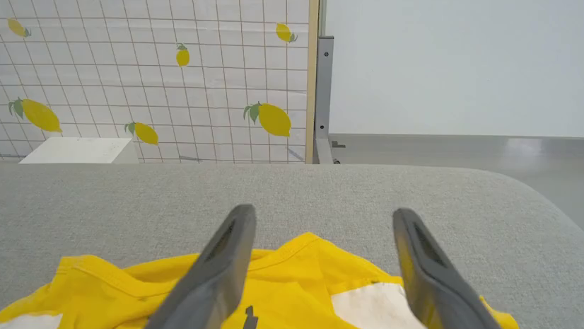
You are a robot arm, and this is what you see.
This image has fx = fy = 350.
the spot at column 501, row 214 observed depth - 35 centimetres
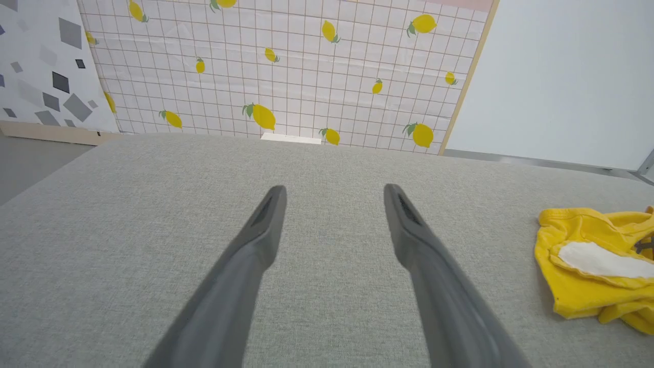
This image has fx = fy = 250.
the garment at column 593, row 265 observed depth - 21 centimetres
